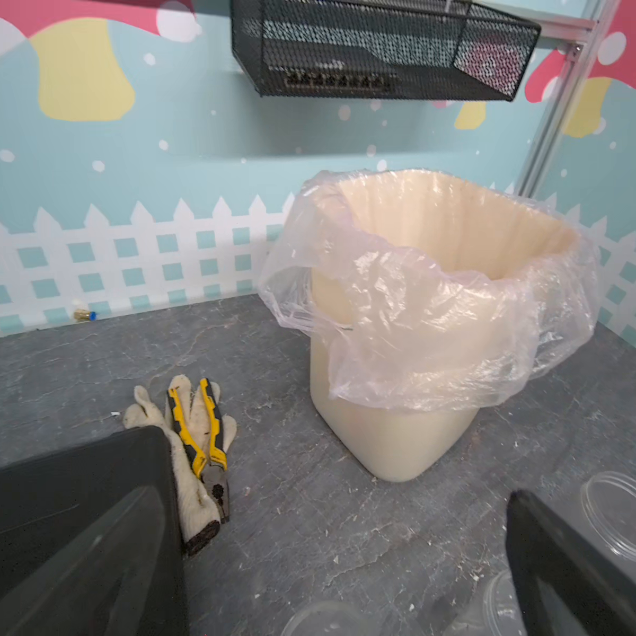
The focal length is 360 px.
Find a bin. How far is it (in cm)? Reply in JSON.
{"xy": [436, 285], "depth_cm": 21.8}
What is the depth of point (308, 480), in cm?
39.7
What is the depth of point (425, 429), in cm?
32.6
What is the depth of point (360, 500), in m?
0.386
